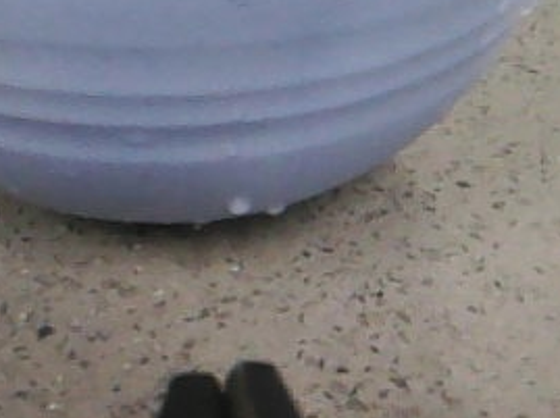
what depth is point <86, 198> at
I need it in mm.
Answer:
162 millimeters from the camera.
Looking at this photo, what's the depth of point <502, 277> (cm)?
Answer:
19.1 centimeters, roughly.
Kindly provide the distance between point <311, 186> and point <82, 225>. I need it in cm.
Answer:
I get 5.3 centimeters.
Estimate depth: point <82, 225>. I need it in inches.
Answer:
Its depth is about 7.7 inches.
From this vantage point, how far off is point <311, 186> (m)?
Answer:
I'd estimate 0.167 meters.
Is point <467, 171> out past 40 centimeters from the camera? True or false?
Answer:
false
